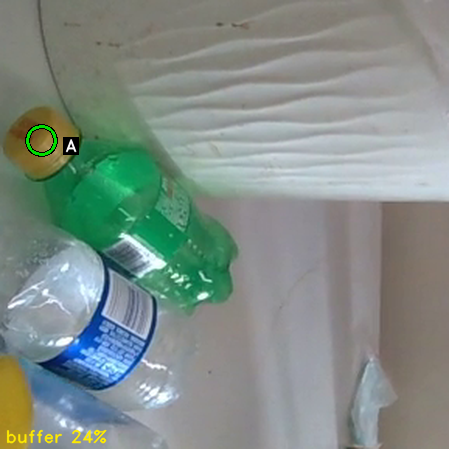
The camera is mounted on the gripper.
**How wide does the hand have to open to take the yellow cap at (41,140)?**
It measures about 29 millimetres.

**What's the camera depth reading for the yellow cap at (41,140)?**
Looks like 268 millimetres.

